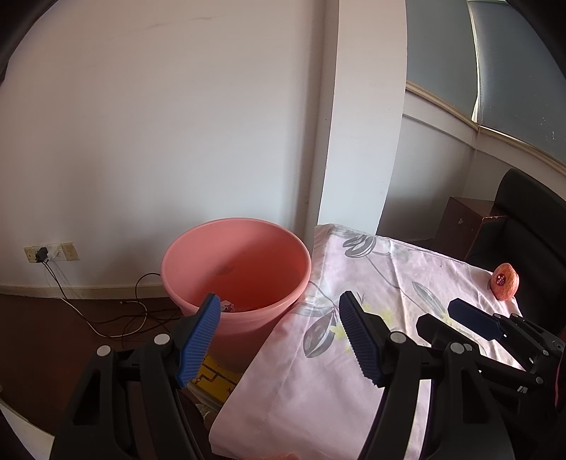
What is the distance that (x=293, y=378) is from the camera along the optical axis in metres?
0.193

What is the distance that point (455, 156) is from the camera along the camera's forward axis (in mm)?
990

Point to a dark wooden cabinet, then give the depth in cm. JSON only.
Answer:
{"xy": [460, 226], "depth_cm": 62.8}

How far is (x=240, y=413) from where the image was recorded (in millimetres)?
150

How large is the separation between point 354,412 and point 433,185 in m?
1.350

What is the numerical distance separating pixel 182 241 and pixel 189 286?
87mm

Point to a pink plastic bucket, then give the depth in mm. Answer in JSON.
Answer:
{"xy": [237, 262], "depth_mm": 440}

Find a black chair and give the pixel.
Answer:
(523,219)

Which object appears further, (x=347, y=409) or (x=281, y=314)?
(x=281, y=314)

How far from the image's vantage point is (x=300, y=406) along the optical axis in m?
0.166

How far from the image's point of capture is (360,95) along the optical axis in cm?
50.6

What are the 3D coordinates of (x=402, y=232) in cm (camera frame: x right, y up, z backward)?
(74.7, 4.9, -121.0)

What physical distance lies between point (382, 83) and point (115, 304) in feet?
4.403

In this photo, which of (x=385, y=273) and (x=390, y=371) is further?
(x=385, y=273)

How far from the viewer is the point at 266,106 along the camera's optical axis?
572 millimetres

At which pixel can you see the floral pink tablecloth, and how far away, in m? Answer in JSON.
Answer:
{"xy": [371, 283], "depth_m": 0.336}

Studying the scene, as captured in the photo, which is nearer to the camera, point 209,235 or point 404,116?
point 209,235

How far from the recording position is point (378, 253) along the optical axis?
40.6cm

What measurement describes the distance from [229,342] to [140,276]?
0.720m

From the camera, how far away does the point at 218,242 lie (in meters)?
0.405

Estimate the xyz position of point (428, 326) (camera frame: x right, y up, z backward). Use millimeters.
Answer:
(101, -60, -117)
